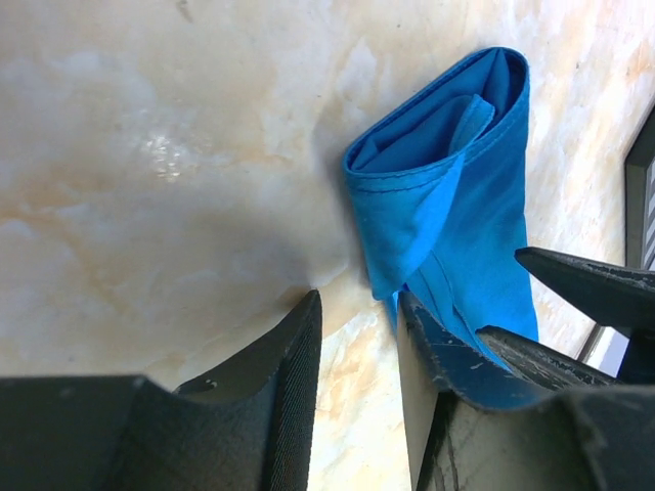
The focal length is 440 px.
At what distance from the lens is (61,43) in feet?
0.266

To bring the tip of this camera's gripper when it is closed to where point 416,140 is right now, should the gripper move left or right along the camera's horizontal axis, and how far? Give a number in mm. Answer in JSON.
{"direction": "right", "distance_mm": 18}

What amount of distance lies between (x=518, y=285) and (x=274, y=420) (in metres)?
0.203

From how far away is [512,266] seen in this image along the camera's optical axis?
226mm

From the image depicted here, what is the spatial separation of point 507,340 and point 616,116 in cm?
24.7

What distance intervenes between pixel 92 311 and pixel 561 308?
40.5 cm

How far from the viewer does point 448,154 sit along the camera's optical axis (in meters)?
0.143

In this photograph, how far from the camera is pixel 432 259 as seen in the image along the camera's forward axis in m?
0.177

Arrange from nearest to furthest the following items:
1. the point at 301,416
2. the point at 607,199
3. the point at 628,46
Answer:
1. the point at 301,416
2. the point at 628,46
3. the point at 607,199

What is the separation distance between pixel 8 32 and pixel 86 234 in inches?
1.51

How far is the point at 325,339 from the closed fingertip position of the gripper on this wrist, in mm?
26

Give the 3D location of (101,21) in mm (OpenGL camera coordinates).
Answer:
(-41, 41, -84)

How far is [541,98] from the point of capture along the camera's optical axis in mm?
218

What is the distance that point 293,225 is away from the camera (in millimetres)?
134

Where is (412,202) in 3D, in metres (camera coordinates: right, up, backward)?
(0.027, 0.013, -0.136)

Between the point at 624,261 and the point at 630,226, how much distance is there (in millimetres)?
116

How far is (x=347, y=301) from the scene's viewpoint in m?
0.166

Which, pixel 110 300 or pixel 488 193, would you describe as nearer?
pixel 110 300

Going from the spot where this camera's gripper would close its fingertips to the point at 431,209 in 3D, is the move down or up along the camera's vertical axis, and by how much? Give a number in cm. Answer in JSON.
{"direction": "up", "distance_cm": 3.1}

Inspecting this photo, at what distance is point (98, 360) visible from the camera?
10.7 cm

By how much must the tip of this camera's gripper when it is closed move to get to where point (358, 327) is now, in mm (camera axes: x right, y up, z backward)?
(2, -14, -29)

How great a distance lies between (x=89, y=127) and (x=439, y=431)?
8.5 cm

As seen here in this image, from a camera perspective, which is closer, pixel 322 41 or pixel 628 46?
pixel 322 41

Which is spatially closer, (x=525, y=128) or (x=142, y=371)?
(x=142, y=371)

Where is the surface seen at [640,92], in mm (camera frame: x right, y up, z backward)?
(250, 123, -334)

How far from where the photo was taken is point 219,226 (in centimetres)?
11.7

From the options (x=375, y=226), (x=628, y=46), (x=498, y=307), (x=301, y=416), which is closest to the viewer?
(x=301, y=416)
